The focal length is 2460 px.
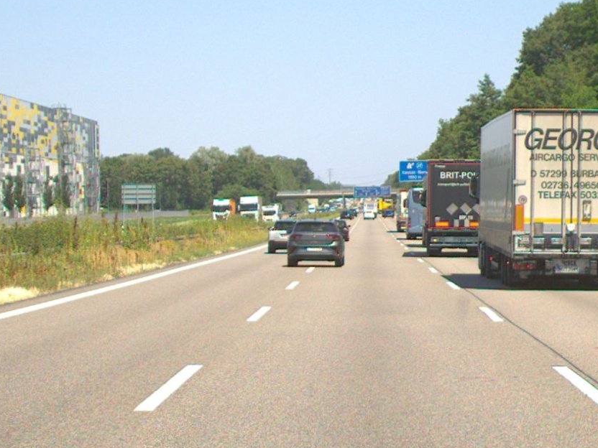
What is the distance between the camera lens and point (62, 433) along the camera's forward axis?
58.8 feet

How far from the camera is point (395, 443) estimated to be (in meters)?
17.1

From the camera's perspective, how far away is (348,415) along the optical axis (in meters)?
19.6

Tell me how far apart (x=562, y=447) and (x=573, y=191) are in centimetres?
3632

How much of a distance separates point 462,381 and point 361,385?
109cm

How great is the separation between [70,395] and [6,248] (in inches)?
1212

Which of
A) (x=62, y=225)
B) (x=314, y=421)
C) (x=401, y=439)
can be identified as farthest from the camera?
(x=62, y=225)

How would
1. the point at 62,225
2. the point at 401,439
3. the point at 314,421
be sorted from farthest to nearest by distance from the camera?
the point at 62,225
the point at 314,421
the point at 401,439

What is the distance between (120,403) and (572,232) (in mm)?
33123

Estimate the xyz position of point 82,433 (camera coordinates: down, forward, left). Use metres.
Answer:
(1.53, 18.13, 1.59)

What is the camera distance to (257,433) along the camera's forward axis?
708 inches

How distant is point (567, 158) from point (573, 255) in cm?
209

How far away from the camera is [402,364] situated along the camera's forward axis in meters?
26.4

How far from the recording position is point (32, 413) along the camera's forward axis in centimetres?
1943

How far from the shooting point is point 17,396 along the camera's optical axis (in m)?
21.4

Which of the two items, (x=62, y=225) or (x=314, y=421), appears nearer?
(x=314, y=421)

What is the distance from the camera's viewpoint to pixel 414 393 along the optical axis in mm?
21760

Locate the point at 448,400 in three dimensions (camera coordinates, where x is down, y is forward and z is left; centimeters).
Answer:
(148, 2080, -126)

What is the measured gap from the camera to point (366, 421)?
1891 centimetres

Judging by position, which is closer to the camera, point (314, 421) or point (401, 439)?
point (401, 439)

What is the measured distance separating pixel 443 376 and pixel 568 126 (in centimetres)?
2922

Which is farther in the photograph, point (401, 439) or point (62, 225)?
point (62, 225)

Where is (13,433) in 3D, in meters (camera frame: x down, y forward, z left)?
(1.50, 17.81, 2.06)
